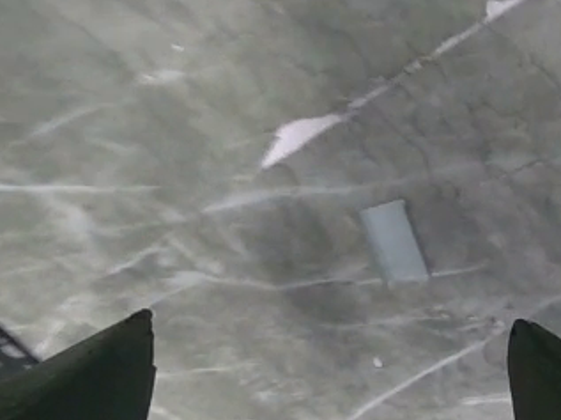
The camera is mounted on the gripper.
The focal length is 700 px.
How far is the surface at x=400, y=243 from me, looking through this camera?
Around 18.3 centimeters.
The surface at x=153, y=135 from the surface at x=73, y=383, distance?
Around 8.4 centimeters.
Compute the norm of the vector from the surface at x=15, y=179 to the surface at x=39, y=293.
Around 3.8 centimeters.
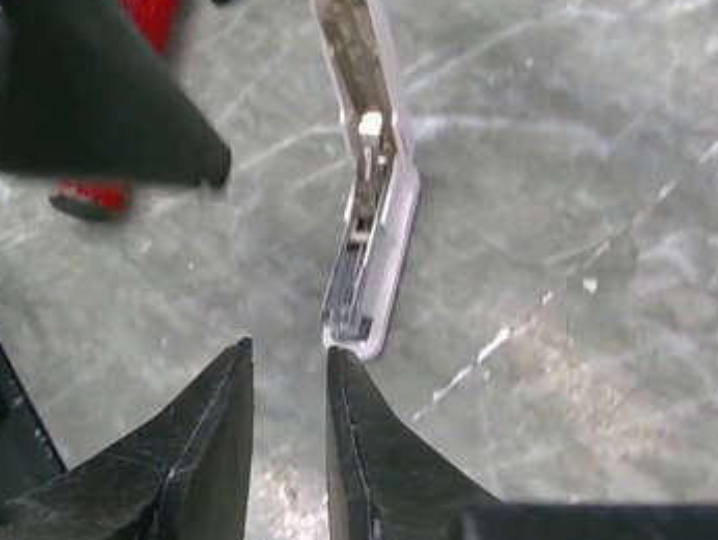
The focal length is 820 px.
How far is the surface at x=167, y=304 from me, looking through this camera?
Around 44.2 centimeters.
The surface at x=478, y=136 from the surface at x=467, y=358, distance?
Around 11.8 centimeters.
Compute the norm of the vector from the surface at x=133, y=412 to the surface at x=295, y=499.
Around 10.4 centimeters.
